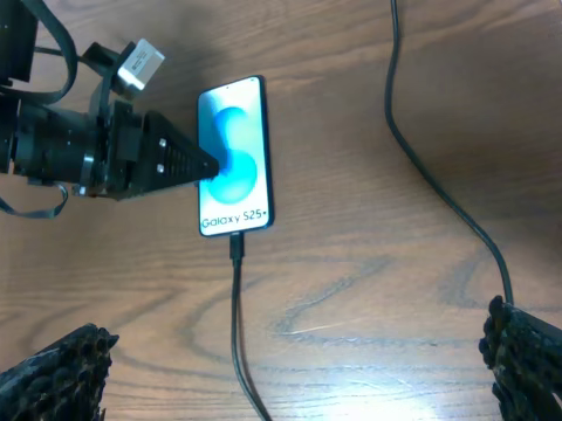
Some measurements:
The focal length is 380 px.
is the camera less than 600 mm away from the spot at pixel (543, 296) yep
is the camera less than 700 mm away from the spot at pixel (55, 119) yep
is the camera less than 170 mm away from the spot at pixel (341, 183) nope
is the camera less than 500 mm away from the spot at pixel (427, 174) yep
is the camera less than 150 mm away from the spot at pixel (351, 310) nope
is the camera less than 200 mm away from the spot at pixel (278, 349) nope
